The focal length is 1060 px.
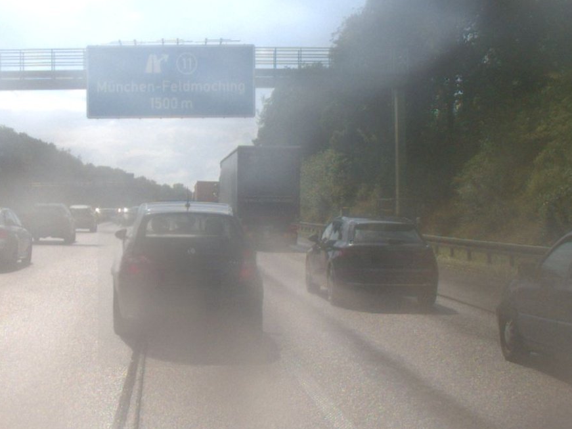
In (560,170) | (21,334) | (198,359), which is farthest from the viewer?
(560,170)

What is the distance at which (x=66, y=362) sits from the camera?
1052cm

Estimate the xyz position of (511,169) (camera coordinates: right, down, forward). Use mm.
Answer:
(9253, -1802, 44771)

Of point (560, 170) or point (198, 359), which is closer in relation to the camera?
point (198, 359)

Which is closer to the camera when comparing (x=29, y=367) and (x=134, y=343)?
(x=29, y=367)

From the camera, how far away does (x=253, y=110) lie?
50.5 m

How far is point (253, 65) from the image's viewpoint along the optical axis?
50464 mm

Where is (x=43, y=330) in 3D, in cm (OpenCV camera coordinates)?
(-304, 138, 1308)

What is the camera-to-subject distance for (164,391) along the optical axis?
882 centimetres

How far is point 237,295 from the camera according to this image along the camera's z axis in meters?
11.6

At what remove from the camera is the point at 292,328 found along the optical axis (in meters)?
13.8

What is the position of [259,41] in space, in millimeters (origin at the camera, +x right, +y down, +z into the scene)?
(-1250, -7840, 50399)

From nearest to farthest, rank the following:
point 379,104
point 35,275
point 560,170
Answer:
point 35,275 < point 560,170 < point 379,104

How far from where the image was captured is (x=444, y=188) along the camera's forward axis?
52.5 meters

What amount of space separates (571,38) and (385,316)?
4708 cm

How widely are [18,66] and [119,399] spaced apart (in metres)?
44.1

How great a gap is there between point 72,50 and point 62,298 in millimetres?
33927

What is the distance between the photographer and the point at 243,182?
42.6 meters

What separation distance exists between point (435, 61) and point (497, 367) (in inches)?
1992

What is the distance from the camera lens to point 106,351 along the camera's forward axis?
1145 cm

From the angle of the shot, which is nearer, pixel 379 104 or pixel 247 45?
pixel 247 45

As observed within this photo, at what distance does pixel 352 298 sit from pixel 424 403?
865 centimetres

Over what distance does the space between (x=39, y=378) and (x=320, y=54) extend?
140ft
